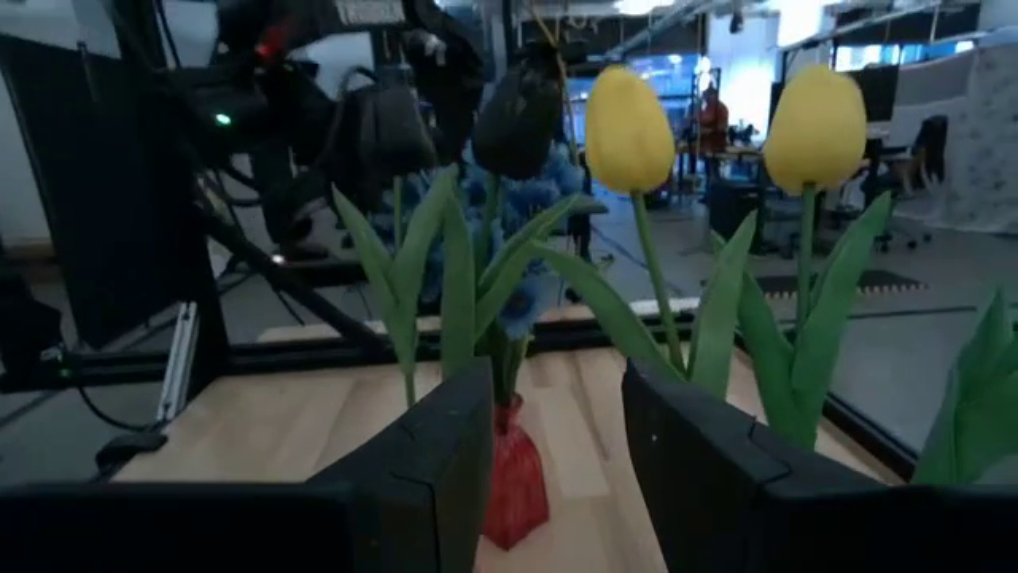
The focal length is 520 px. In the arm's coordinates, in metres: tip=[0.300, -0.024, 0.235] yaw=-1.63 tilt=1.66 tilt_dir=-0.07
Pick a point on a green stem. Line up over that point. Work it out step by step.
Green stem: at (638, 196)
Going straight down, the gripper lands: below the image
Gap right in the image ~ 0.038 m
Gap up in the image ~ 0.096 m
Image right, in the arm's axes = (cos(yaw), sin(yaw)) = (cos(-1.63), sin(-1.63)) = (-0.059, -0.998)
Image up, in the arm's axes = (-sin(yaw), cos(yaw)) = (0.998, -0.059)
Move = gap right * image right + gap up * image up = 0.038 * (-0.059, -0.998) + 0.096 * (0.998, -0.059) = (0.094, -0.044) m
Goal = tip + move = (0.300, -0.024) + (0.094, -0.044) = (0.394, -0.068) m
Distance to move = sqrt(0.094**2 + (-0.044)**2) = 0.104 m
Lined up already (within 0.02 m)? 0.104 >= 0.02, so no
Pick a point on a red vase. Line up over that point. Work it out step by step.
Red vase: at (517, 503)
Going straight down, the gripper lands: below the image
Gap right in the image ~ -0.018 m
Gap up in the image ~ 0.226 m
Image right, in the arm's axes = (cos(yaw), sin(yaw)) = (cos(-1.63), sin(-1.63)) = (-0.059, -0.998)
Image up, in the arm's axes = (-sin(yaw), cos(yaw)) = (0.998, -0.059)
Move = gap right * image right + gap up * image up = -0.018 * (-0.059, -0.998) + 0.226 * (0.998, -0.059) = (0.227, 0.005) m
Goal = tip + move = (0.300, -0.024) + (0.227, 0.005) = (0.527, -0.019) m
Distance to move = sqrt(0.227**2 + 0.005**2) = 0.227 m
Lined up already (within 0.02 m)? 0.227 >= 0.02, so no
